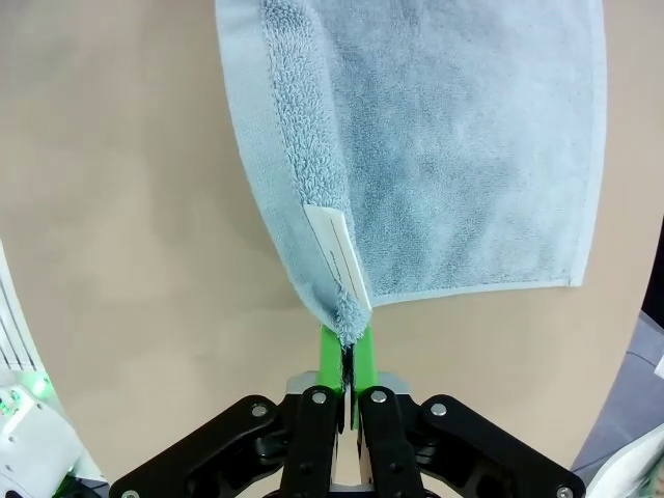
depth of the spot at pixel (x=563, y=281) about 27.8cm
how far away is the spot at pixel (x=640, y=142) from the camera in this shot about 24.4cm
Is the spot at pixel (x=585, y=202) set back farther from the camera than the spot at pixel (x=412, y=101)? yes
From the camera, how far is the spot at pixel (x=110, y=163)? about 20.5cm
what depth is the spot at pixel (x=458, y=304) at about 27.1cm
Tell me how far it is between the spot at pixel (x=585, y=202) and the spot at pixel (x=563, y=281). about 7.0cm
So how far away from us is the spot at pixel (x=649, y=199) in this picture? about 26.6cm
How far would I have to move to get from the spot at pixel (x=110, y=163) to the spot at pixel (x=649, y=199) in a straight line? about 45.1cm
